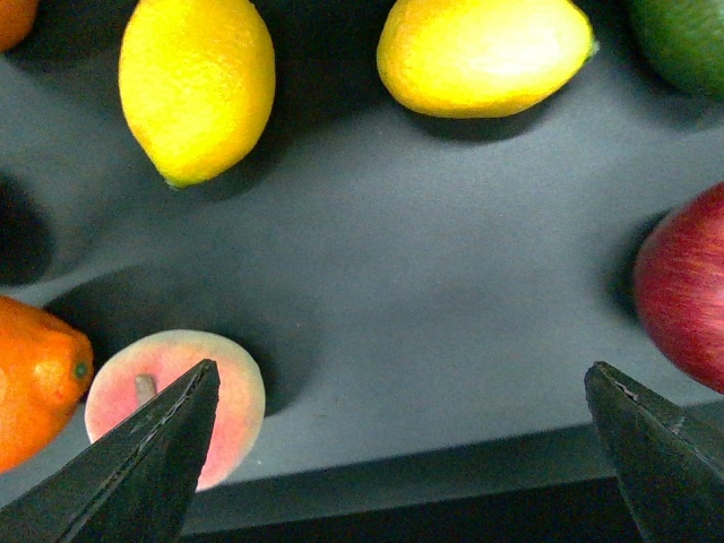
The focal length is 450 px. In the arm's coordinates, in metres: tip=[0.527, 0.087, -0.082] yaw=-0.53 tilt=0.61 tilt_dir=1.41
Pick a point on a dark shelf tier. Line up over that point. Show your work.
Dark shelf tier: at (430, 284)
Going straight down, the gripper lands at: (438, 332)
Error right in the picture ≈ -0.004 m
Error up in the picture ≈ 0.024 m
Picture right, in the arm's axes = (cos(yaw), sin(yaw)) = (cos(-0.53), sin(-0.53)) = (0.863, -0.506)
Picture up, in the arm's axes = (-sin(yaw), cos(yaw)) = (0.506, 0.863)
Move = error right · picture right + error up · picture up = -0.004 · (0.863, -0.506) + 0.024 · (0.506, 0.863) = (0.009, 0.023) m
Goal = tip + move = (0.527, 0.087) + (0.009, 0.023) = (0.536, 0.110) m
Length of the move = √(0.009² + 0.023²) = 0.025 m
Already lined up (within 0.02 m)? 0.025 ≥ 0.02, so no
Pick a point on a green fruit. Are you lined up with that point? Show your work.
Green fruit: at (679, 39)
Going straight down, the gripper lands at: (438, 332)
Error right in the picture ≈ 0.087 m
Error up in the picture ≈ 0.111 m
Picture right, in the arm's axes = (cos(yaw), sin(yaw)) = (cos(-0.53), sin(-0.53)) = (0.863, -0.506)
Picture up, in the arm's axes = (-sin(yaw), cos(yaw)) = (0.506, 0.863)
Move = error right · picture right + error up · picture up = 0.087 · (0.863, -0.506) + 0.111 · (0.506, 0.863) = (0.131, 0.052) m
Goal = tip + move = (0.527, 0.087) + (0.131, 0.052) = (0.658, 0.139) m
Length of the move = √(0.131² + 0.052²) = 0.141 m
Lined up (within 0.02 m)? 0.141 ≥ 0.02, so no
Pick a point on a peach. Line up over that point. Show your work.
Peach: at (231, 405)
Going straight down, the gripper lands at: (438, 332)
Error right in the picture ≈ -0.091 m
Error up in the picture ≈ -0.034 m
Picture right, in the arm's axes = (cos(yaw), sin(yaw)) = (cos(-0.53), sin(-0.53)) = (0.863, -0.506)
Picture up, in the arm's axes = (-sin(yaw), cos(yaw)) = (0.506, 0.863)
Move = error right · picture right + error up · picture up = -0.091 · (0.863, -0.506) + (-0.034) · (0.506, 0.863) = (-0.096, 0.017) m
Goal = tip + move = (0.527, 0.087) + (-0.096, 0.017) = (0.431, 0.104) m
Length of the move = √((-0.096)² + 0.017²) = 0.097 m
Already lined up (within 0.02 m)? 0.097 ≥ 0.02, so no
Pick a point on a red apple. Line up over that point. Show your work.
Red apple: at (684, 289)
Going straight down, the gripper lands at: (438, 332)
Error right in the picture ≈ 0.085 m
Error up in the picture ≈ 0.022 m
Picture right, in the arm's axes = (cos(yaw), sin(yaw)) = (cos(-0.53), sin(-0.53)) = (0.863, -0.506)
Picture up, in the arm's axes = (-sin(yaw), cos(yaw)) = (0.506, 0.863)
Move = error right · picture right + error up · picture up = 0.085 · (0.863, -0.506) + 0.022 · (0.506, 0.863) = (0.084, -0.024) m
Goal = tip + move = (0.527, 0.087) + (0.084, -0.024) = (0.611, 0.063) m
Length of the move = √(0.084² + (-0.024)²) = 0.087 m
Already lined up (within 0.02 m)? 0.087 ≥ 0.02, so no
